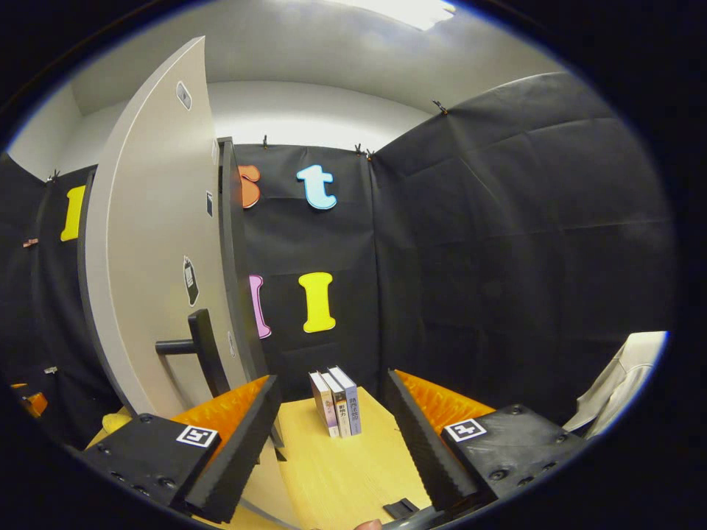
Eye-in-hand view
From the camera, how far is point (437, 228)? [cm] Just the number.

90.4

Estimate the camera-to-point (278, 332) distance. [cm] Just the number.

95.2

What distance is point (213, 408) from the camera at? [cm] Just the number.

8.4

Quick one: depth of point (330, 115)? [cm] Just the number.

137.9

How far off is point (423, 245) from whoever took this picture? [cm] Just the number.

98.5

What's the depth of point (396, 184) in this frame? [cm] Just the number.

112.8

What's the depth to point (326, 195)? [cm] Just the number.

116.8

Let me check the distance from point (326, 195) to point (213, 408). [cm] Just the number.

119.2

